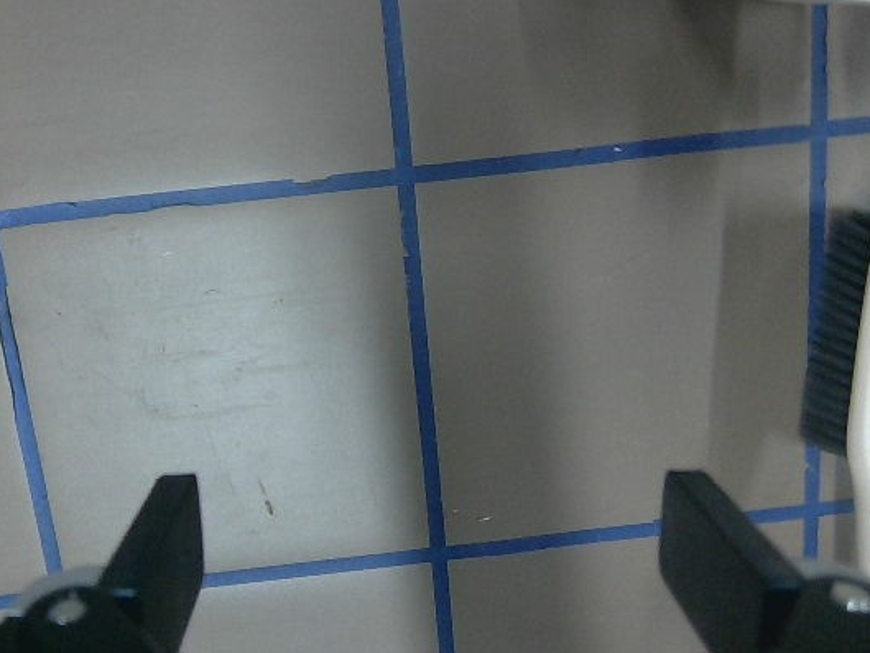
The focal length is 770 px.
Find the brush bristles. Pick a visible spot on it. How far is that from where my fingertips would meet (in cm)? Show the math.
Where the fingertips would meet: pixel (432, 484), depth ≈ 15.9 cm
Brush bristles: pixel (831, 333), depth ≈ 46.4 cm
Ahead = object depth - fingertip depth = 46.4 - 15.9 = 30.5 cm
Right of the fingertips ≈ 26.3 cm
Down from the fingertips ≈ -1.7 cm
Straight-line distance = √(ahead² + right² + down²) = √(30.5² + 26.3² + (-1.7)²) = 40.3 cm
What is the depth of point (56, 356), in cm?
45.1
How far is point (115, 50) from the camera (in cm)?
41.9
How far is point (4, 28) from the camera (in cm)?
41.4
